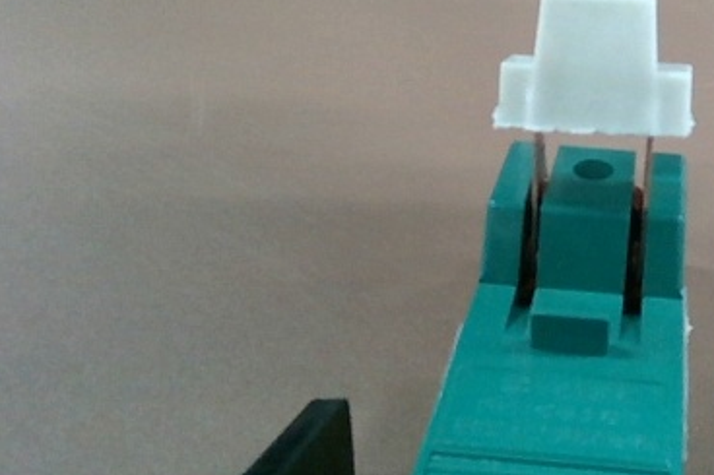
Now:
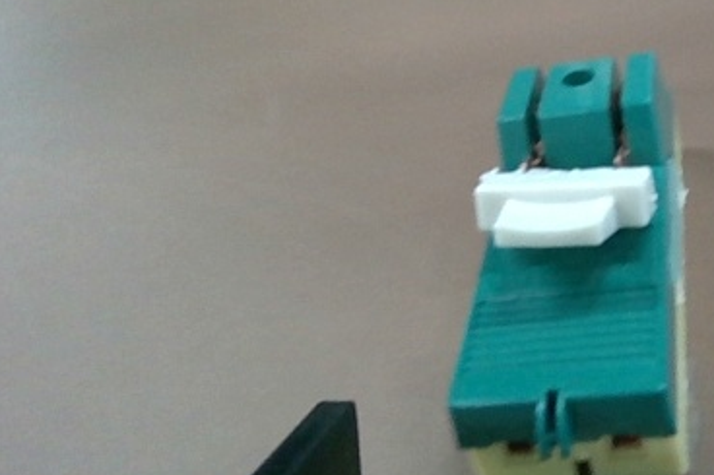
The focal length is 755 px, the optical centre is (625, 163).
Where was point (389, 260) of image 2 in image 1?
[305, 338]
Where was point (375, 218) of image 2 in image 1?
[298, 277]
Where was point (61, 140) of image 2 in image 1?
out of view
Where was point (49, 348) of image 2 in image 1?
out of view
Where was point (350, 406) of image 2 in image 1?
on the gripper
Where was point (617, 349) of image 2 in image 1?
out of view
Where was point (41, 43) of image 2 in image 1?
out of view
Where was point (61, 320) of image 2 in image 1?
out of view
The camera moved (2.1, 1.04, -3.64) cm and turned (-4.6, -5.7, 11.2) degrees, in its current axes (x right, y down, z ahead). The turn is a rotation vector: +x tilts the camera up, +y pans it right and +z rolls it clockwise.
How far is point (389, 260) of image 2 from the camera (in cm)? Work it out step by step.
Same point in image 1: (305, 338)
Lens distortion: small
With the camera's turn undone = (305, 338) rotated by (4.6, 5.7, -11.2) degrees = (426, 319)
Parallax in y = 319 - 260 = 59 px
Pixels from centre = 319 - 163 = 156 px
Depth = (focal length * move down - pixels from centre * move ahead) / parallax = (755 * 1.04 - 156 * (-3.64)) / 59 = (785.2 - (-567.84)) / 59 = 1353.04 / 59 = 22.9 cm
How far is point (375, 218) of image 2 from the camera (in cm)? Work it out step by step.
Same point in image 1: (298, 277)
Lens distortion: small
With the camera's turn undone = (298, 277) rotated by (4.6, 5.7, -11.2) degrees = (407, 264)
Parallax in y = 264 - 218 = 46 px
Pixels from centre = 264 - 163 = 101 px
Depth = (focal length * move down - pixels from centre * move ahead) / parallax = (755 * 1.04 - 101 * (-3.64)) / 46 = (785.2 - (-367.64)) / 46 = 1152.84 / 46 = 25.1 cm
